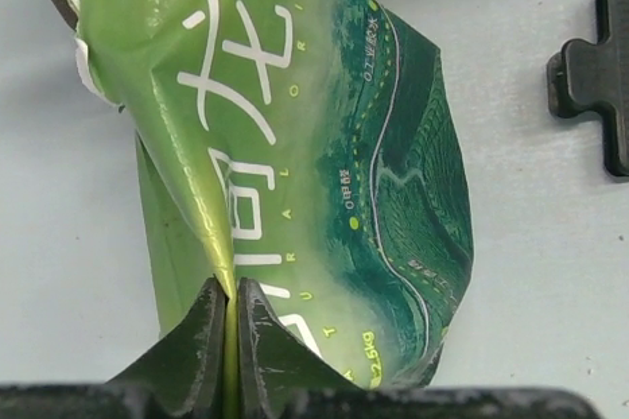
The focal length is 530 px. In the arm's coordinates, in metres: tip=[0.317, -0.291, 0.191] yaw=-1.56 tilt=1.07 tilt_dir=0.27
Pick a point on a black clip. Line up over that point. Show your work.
Black clip: at (605, 77)
Going straight down, the gripper lands at: (244, 279)
Offset right in the image ~ 0.126 m
Offset up in the image ~ 0.099 m
Image right, in the arm's axes = (cos(yaw), sin(yaw)) = (cos(-1.56), sin(-1.56)) = (0.011, -1.000)
Image up, in the arm's axes = (-sin(yaw), cos(yaw)) = (1.000, 0.011)
Move = offset right * image right + offset up * image up = 0.126 * (0.011, -1.000) + 0.099 * (1.000, 0.011) = (0.100, -0.125) m
Target = tip + move = (0.317, -0.291) + (0.100, -0.125) = (0.417, -0.416) m
Distance to move = sqrt(0.100**2 + (-0.125)**2) = 0.160 m
Lined up to begin with (within 0.02 m)? 0.160 >= 0.02, so no
